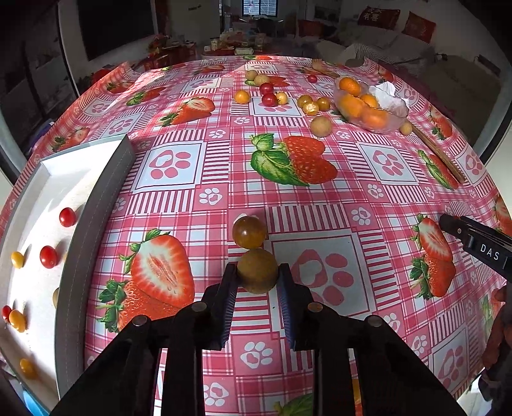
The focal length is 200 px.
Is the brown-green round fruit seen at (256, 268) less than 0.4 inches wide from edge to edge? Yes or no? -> No
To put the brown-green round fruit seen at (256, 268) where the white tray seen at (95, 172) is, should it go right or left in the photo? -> Left
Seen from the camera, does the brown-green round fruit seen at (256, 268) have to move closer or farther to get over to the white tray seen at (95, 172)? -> Farther
